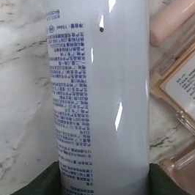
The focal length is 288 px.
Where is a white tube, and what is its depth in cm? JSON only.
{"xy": [96, 86], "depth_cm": 10.7}
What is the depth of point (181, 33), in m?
0.159
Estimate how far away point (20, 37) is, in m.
0.134
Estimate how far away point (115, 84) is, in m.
0.108
